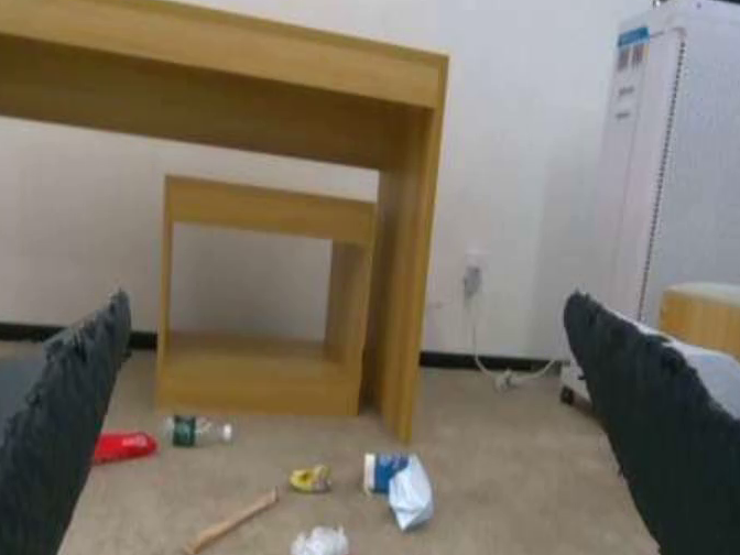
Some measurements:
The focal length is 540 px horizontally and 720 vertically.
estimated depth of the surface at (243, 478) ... 1.12 metres
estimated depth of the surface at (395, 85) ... 1.36 metres
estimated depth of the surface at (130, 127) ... 1.46 metres
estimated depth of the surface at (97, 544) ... 0.84 metres
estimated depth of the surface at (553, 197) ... 2.26 metres
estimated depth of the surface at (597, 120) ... 2.29 metres
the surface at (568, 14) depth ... 2.20 metres
